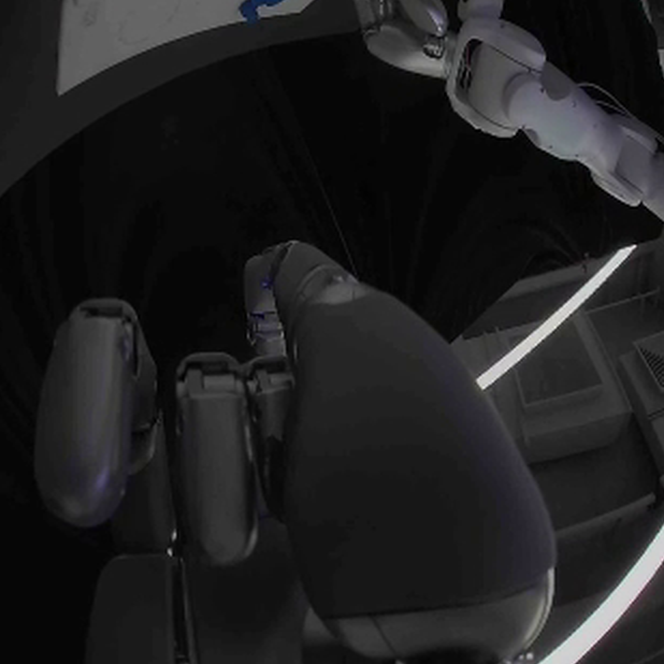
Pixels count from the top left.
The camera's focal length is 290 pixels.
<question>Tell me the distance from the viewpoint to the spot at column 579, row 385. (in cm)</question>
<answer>Roughly 183.8 centimeters</answer>
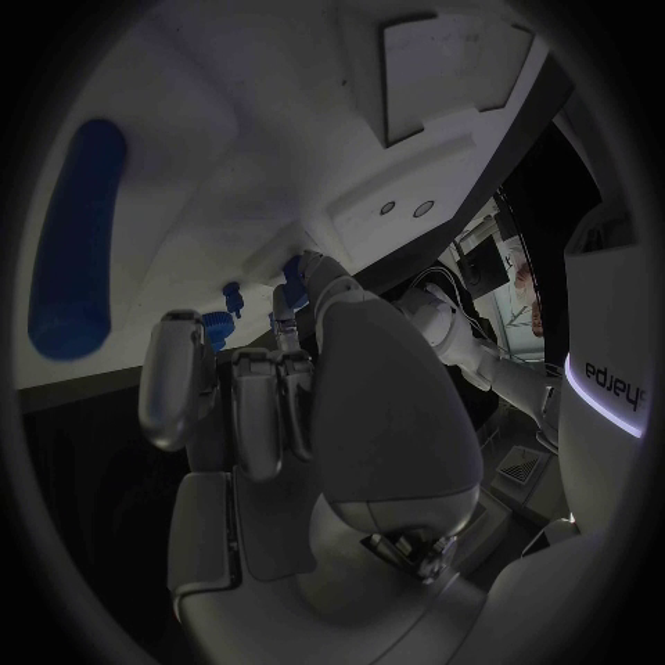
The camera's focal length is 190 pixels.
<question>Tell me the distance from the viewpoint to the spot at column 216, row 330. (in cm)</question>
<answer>Roughly 16.0 centimeters</answer>
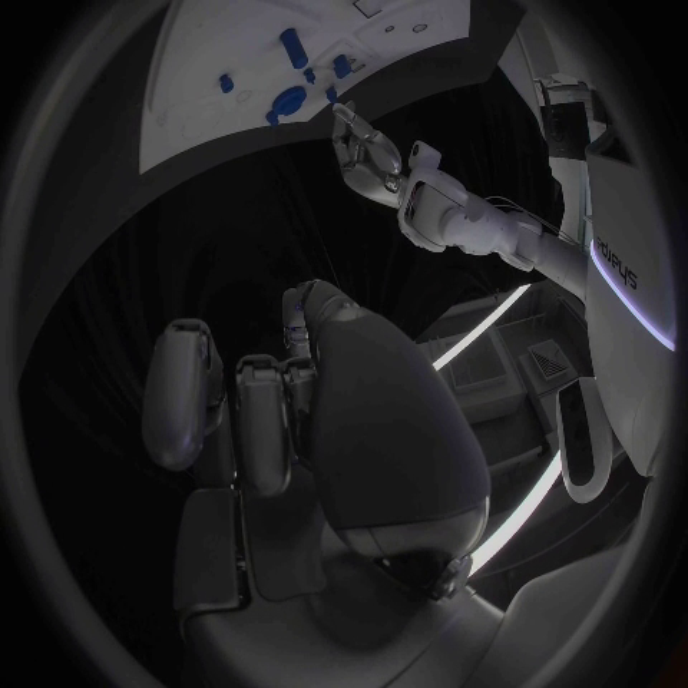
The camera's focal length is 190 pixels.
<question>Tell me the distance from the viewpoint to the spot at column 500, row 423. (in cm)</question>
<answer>Roughly 192.2 centimeters</answer>
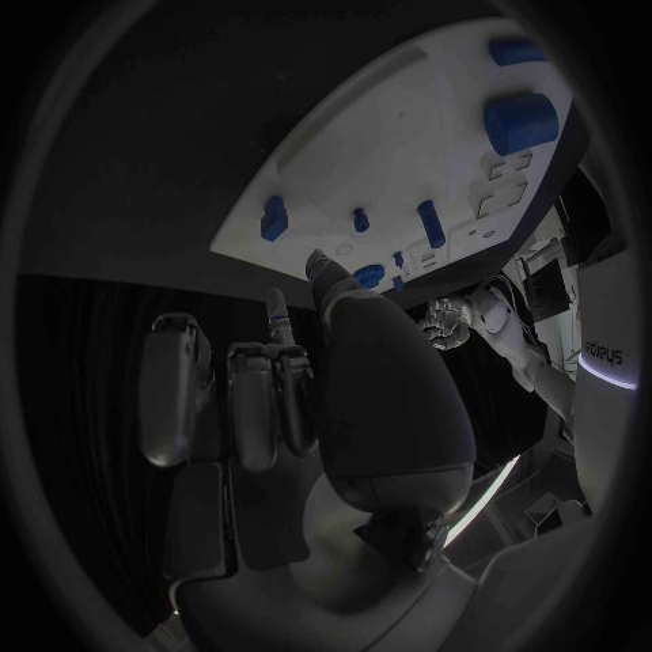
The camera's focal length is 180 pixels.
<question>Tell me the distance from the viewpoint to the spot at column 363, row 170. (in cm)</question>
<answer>Roughly 11.5 centimeters</answer>
